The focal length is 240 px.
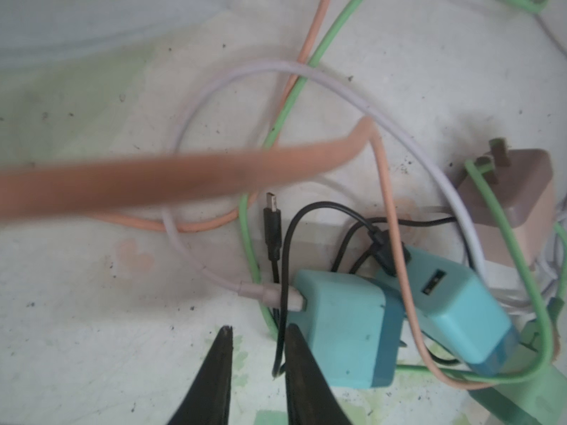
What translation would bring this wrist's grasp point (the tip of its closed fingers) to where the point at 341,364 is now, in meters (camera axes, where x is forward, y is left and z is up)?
(0.010, -0.034, -0.012)

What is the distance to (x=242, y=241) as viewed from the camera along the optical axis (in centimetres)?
11.3

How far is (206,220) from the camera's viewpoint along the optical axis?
0.347ft

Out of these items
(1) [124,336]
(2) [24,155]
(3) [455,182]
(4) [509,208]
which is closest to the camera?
(2) [24,155]

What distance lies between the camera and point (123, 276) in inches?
3.82

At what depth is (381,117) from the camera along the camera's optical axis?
12.1 cm

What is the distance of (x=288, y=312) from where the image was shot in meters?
0.11

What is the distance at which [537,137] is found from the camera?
171mm

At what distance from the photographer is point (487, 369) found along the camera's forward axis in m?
0.11

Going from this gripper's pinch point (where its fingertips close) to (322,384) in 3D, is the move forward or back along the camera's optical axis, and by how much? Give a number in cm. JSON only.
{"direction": "back", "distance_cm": 2.7}

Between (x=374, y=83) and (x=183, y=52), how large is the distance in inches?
3.64

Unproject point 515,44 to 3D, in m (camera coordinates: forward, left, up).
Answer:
(0.153, -0.136, 0.093)

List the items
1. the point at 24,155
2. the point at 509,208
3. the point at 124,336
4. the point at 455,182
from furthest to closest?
the point at 455,182 > the point at 509,208 > the point at 124,336 > the point at 24,155

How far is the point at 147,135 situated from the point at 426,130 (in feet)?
0.47

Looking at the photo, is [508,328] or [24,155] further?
[508,328]

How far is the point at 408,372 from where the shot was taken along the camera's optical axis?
0.16 metres

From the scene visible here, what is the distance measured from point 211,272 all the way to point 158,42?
0.09 metres

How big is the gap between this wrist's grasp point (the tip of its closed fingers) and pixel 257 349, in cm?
3.4

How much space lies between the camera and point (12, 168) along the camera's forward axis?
0.08 m

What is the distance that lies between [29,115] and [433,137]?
0.620 feet

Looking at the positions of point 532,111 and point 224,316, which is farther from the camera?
point 532,111

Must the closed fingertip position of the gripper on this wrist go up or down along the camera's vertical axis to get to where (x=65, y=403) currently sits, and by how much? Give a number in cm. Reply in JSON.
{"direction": "down", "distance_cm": 2.9}

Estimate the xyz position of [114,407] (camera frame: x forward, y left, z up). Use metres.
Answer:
(0.104, 0.077, -0.083)

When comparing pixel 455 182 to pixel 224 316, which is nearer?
pixel 224 316

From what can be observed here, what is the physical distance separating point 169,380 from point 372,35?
0.18 meters

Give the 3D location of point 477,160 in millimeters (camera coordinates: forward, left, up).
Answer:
(136, -101, 26)

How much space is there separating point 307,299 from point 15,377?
0.403 feet
